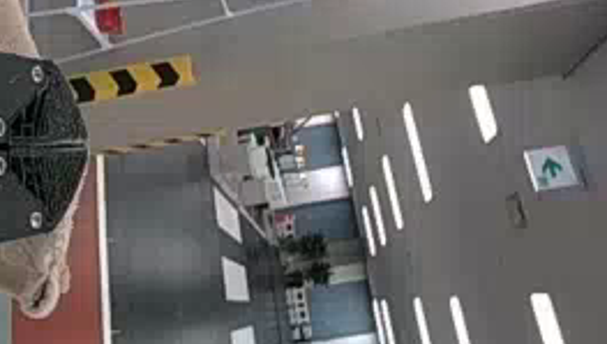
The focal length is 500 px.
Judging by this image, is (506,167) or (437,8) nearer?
(437,8)

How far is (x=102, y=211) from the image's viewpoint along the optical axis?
288.0 cm

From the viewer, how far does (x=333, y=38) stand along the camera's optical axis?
2058 millimetres

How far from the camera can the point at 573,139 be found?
114.27 inches

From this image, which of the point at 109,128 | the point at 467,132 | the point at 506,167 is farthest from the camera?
the point at 467,132

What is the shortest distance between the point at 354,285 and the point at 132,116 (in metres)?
13.417

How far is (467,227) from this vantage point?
16.810 feet

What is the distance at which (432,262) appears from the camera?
679.2 centimetres

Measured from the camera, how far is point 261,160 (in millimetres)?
8427

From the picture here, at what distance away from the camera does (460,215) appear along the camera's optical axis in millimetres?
5279

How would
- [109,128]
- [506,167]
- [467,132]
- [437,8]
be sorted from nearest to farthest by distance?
[437,8]
[109,128]
[506,167]
[467,132]

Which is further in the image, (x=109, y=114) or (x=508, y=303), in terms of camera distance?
(x=508, y=303)

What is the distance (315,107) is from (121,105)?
99.2 cm

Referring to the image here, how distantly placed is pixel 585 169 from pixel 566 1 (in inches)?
44.58

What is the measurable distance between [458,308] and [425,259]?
136.2 centimetres

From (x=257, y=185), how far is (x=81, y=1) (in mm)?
6585

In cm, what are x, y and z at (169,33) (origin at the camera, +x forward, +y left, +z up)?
(199.9, 55.4, 57.2)

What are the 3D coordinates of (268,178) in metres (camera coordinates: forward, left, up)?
(8.728, 0.622, -0.114)

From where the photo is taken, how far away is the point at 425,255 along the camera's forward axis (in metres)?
7.145

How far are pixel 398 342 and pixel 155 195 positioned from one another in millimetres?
8447

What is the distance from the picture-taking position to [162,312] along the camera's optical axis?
3.769 meters

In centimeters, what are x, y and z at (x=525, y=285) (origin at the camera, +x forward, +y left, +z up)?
(397.9, -164.7, -84.3)

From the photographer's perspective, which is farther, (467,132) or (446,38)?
(467,132)
